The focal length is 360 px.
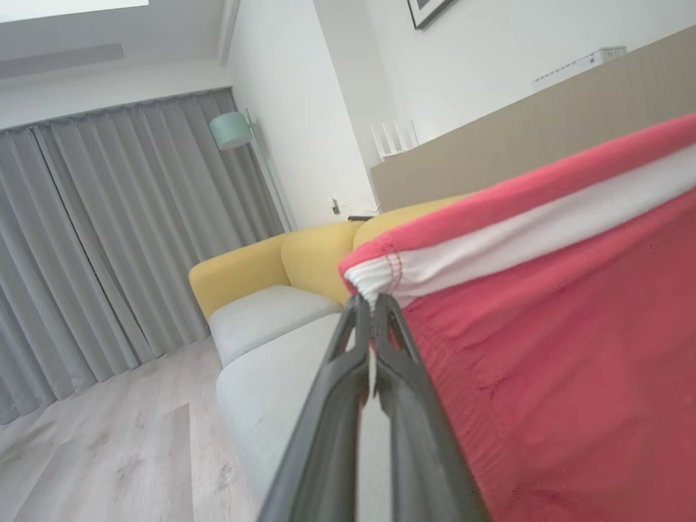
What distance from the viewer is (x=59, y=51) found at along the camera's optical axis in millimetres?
2514

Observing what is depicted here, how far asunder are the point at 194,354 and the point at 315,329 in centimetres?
188.6

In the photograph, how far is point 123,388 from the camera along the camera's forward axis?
8.341ft

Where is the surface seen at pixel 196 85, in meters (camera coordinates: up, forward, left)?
(1.506, 3.167, 1.293)

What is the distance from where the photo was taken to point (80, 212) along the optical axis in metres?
2.89

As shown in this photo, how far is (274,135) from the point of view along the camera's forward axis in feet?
9.10

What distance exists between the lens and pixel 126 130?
9.918 feet

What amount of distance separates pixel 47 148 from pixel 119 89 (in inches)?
28.09

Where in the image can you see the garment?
(594, 348)

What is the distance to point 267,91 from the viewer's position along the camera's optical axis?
2573 mm

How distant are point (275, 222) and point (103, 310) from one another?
1.61 meters

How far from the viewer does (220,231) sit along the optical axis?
3.31 metres

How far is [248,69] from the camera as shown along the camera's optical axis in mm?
2764

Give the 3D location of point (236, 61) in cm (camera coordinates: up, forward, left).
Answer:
(159.3, 293.7, 88.4)

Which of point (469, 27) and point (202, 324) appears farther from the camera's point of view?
point (202, 324)

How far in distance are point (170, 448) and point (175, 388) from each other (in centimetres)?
75.3

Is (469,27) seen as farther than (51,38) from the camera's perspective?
No

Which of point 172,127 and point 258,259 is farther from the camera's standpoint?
point 172,127
